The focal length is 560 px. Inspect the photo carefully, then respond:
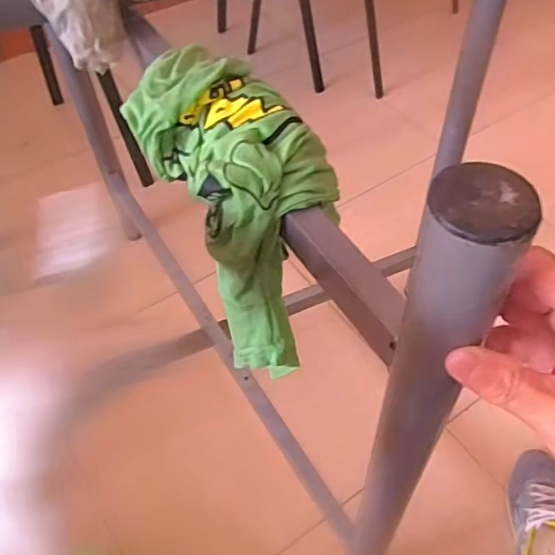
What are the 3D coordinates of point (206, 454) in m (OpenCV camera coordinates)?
(-0.100, 0.254, 0.801)

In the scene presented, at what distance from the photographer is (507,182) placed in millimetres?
188

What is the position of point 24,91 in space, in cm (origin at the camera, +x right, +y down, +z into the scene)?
(-76.8, -56.7, 180.5)

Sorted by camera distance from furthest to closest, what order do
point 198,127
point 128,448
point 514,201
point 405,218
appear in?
point 405,218 > point 128,448 > point 198,127 > point 514,201

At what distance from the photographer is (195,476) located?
0.788 m

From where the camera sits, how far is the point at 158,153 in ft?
1.203

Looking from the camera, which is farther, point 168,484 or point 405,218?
point 405,218

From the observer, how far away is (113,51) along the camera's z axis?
0.454m

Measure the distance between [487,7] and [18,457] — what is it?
657 mm

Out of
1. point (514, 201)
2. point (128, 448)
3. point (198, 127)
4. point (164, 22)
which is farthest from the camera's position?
point (164, 22)

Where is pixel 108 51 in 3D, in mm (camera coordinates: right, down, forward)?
(-129, -174, 450)

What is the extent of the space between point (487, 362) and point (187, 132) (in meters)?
0.242

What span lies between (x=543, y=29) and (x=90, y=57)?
66.51 inches

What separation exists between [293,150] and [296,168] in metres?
0.010

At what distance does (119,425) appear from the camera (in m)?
0.738

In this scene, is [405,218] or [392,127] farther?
[392,127]

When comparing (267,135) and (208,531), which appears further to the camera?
(208,531)

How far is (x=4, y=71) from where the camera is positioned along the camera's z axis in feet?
5.774

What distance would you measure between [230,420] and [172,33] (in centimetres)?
119.0

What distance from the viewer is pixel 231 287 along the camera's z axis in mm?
404

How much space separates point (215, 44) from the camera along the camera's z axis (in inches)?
66.05

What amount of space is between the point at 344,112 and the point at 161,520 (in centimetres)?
111.1

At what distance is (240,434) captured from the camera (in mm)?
825
